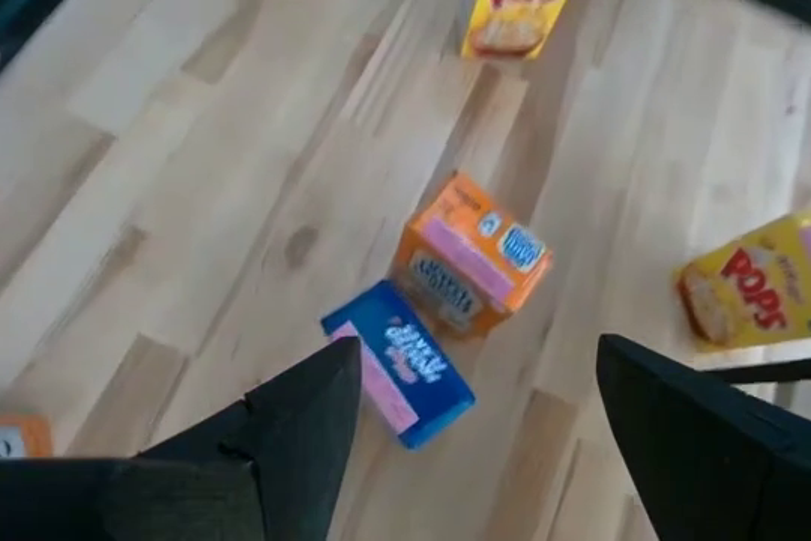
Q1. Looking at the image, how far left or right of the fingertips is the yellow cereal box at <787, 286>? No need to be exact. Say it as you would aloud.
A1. Right by two hundred nine millimetres

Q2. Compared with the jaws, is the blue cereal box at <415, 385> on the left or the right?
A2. Left

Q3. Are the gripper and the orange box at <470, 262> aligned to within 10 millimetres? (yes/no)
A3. No

